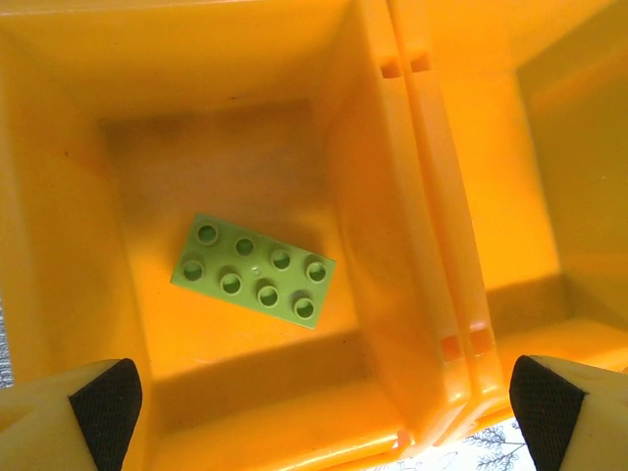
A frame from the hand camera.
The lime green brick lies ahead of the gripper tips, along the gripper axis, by 0.07 m.
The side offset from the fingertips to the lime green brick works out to 0.04 m left.
